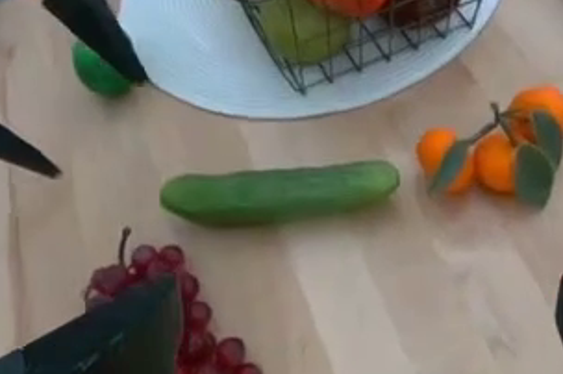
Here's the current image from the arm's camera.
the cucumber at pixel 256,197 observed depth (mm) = 404
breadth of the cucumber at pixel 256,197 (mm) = 35
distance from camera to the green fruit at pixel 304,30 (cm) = 46
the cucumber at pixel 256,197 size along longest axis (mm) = 161
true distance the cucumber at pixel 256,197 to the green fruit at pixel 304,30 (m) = 0.14
